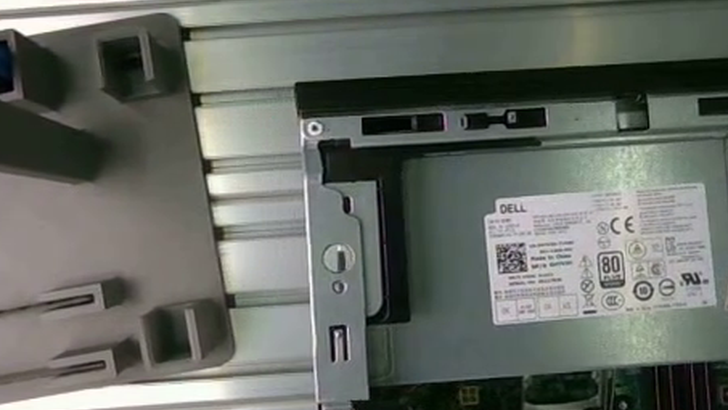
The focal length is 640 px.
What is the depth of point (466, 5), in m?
0.380
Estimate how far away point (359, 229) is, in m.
0.202
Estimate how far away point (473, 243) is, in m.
0.215
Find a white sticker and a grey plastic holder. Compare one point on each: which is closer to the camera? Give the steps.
White sticker: pixel (605, 253), depth: about 21.6 cm
Grey plastic holder: pixel (55, 285), depth: about 36.3 cm
Depths: 21.6 < 36.3
Answer: white sticker
